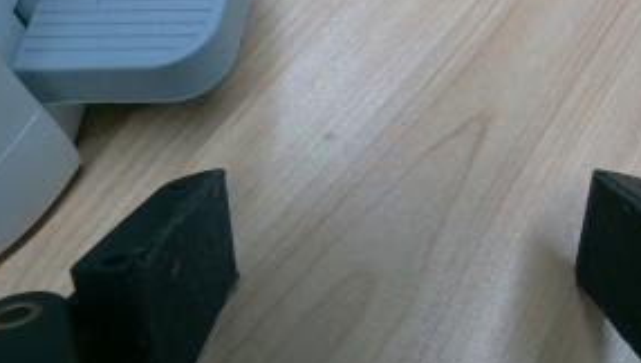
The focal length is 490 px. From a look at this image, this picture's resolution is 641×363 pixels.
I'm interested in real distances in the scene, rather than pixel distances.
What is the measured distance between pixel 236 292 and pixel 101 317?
39 mm

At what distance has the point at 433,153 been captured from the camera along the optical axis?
0.115 meters

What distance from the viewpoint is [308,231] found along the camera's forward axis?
108mm

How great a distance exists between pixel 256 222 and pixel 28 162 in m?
0.045

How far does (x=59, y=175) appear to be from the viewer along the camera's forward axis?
0.109m

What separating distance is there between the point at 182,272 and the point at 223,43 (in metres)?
0.047

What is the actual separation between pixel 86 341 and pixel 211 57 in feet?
0.184

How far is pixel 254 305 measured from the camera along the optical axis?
0.101m

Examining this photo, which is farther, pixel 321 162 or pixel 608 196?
pixel 321 162

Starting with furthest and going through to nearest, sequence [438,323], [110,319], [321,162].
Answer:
[321,162]
[438,323]
[110,319]

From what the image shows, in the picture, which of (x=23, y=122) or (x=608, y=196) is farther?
(x=23, y=122)

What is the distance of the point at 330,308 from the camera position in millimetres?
99

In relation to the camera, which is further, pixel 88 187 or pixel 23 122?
pixel 88 187

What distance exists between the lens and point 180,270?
0.075 metres

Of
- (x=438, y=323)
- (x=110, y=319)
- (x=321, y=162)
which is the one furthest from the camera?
(x=321, y=162)

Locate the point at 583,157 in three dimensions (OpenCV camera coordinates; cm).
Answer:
(6.3, -0.6, 11.0)

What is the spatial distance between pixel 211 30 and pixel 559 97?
3.32 inches

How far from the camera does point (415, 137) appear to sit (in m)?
0.117

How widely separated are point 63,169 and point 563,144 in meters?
0.113

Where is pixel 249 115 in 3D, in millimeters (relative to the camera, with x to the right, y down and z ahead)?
(-17, -16, 124)

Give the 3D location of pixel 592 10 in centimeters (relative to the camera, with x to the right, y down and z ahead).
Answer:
(7.7, -4.9, 13.3)

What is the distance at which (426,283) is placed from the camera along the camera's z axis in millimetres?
100

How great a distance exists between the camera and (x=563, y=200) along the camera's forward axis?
10.6cm
